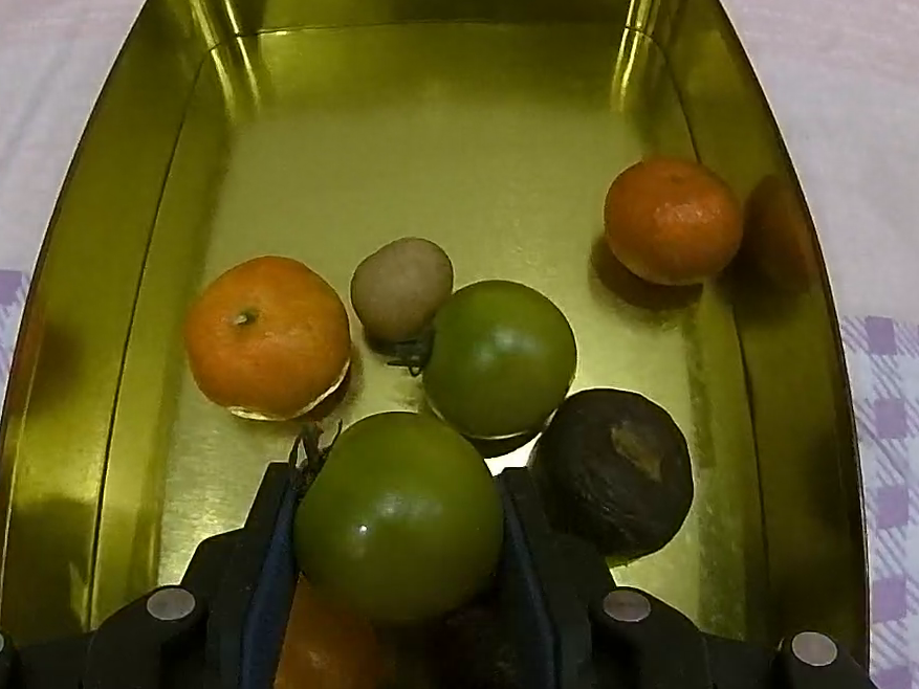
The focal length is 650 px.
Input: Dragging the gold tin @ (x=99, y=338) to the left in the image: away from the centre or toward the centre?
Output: away from the centre
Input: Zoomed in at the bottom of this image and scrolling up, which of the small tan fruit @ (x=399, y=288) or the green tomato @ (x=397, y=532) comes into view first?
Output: the green tomato
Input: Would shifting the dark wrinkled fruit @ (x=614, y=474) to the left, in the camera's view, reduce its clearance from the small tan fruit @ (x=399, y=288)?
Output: yes
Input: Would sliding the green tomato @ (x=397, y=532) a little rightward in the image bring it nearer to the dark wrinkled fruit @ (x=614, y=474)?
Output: yes
